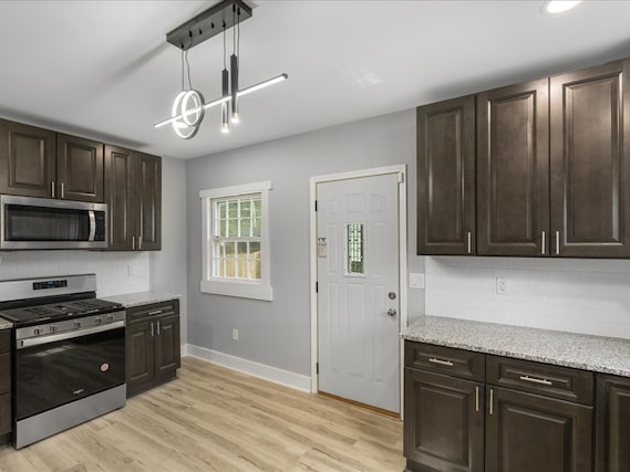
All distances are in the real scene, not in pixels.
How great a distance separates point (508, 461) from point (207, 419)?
2.27 m

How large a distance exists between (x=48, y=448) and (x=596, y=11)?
436 centimetres

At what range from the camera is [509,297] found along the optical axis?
2.57 meters

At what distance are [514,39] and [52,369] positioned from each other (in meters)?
3.90

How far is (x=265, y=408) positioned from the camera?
10.4 ft

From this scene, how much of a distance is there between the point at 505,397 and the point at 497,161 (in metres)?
1.43

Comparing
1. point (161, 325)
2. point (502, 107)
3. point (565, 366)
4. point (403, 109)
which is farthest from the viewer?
point (161, 325)

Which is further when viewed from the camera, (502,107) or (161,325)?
(161,325)

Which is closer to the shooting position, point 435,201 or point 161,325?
point 435,201

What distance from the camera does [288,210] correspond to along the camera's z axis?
12.1 ft

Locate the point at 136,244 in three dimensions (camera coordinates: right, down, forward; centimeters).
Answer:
(-189, 9, 366)

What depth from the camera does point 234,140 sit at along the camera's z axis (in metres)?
3.82

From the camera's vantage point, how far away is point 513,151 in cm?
223

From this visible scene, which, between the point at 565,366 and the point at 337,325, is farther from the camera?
the point at 337,325

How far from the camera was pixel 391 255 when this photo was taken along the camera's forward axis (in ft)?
9.93

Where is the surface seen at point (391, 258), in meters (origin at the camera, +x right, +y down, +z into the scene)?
(0.66, 0.19, 3.03)

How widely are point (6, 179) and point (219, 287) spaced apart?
225 centimetres

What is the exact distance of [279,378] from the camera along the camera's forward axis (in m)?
3.71

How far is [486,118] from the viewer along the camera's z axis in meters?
2.32

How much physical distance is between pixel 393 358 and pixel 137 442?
2.14m

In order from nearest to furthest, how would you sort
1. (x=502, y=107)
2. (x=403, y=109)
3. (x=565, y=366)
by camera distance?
1. (x=565, y=366)
2. (x=502, y=107)
3. (x=403, y=109)

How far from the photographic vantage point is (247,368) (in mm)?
3969

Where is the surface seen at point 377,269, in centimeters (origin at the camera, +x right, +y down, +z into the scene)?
(55, 29, 311)
